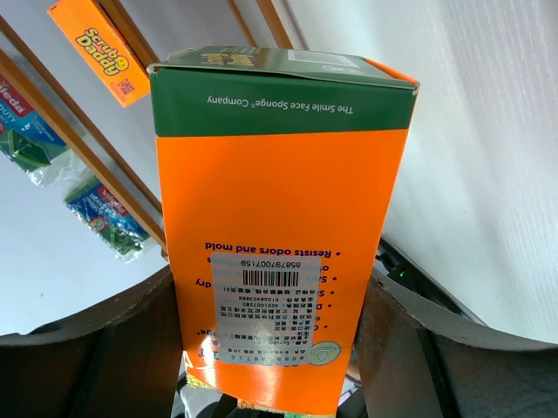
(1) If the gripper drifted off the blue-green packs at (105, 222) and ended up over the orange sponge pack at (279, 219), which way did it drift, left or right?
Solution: right
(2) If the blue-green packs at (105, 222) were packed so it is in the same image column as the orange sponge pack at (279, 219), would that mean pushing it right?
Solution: yes
